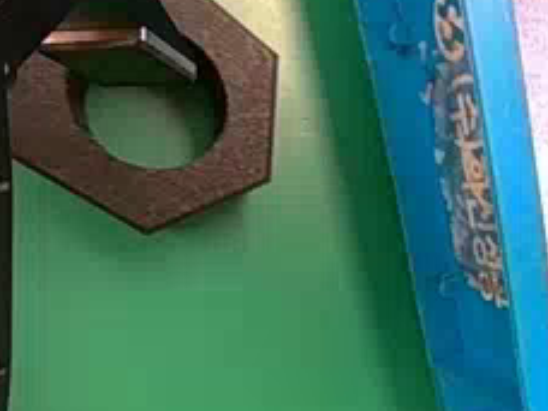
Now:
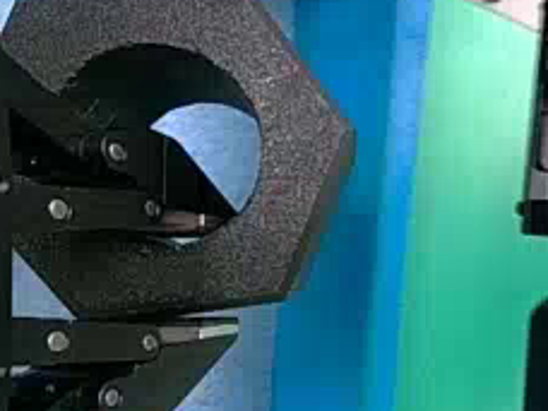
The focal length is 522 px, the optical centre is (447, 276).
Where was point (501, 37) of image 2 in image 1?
out of view
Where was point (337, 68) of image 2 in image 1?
out of view
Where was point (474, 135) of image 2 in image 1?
out of view
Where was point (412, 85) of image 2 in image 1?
out of view
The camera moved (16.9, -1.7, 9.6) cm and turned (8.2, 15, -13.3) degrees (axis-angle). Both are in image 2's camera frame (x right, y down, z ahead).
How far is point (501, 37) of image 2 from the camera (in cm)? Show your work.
Same point in image 1: out of view, so can't triangulate
Estimated depth ~ 41.3 cm
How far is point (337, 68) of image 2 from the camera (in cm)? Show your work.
Same point in image 1: out of view, so can't triangulate
Estimated depth ~ 26.1 cm
